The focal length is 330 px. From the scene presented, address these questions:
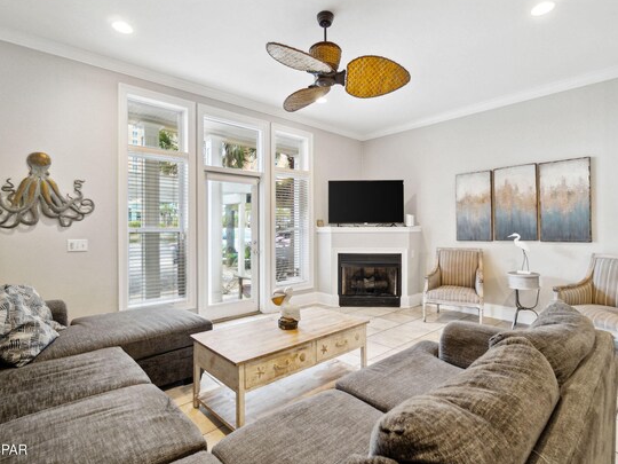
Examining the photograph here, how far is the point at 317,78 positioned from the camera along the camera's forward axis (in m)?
2.69

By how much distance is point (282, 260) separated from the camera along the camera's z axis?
522cm

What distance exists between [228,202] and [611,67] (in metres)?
4.75

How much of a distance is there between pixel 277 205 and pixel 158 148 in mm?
1866

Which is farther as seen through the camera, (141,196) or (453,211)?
(453,211)

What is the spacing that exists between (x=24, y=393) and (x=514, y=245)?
16.4 feet

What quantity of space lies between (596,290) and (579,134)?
1808 millimetres

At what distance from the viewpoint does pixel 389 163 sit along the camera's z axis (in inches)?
231

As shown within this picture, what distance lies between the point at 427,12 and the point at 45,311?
3.71 meters

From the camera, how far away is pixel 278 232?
5145mm

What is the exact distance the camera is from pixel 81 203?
3.31 m

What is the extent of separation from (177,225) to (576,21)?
14.4 ft

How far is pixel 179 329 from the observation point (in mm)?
2600

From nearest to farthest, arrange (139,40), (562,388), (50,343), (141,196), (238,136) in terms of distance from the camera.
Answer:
(562,388) → (50,343) → (139,40) → (141,196) → (238,136)

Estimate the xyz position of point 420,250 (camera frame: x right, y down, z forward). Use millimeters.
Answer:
(1844, 299, 5457)

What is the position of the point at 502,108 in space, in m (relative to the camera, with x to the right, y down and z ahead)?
(2.65, -1.69, 4.47)

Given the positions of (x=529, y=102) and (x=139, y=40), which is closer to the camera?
(x=139, y=40)

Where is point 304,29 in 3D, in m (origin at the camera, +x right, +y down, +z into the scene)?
(-0.04, -1.80, 2.91)

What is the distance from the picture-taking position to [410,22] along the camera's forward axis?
9.14 feet

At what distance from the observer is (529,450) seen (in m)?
0.75

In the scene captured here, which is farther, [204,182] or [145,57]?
[204,182]

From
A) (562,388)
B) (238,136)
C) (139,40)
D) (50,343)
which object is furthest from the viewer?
(238,136)

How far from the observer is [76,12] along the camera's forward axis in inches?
105
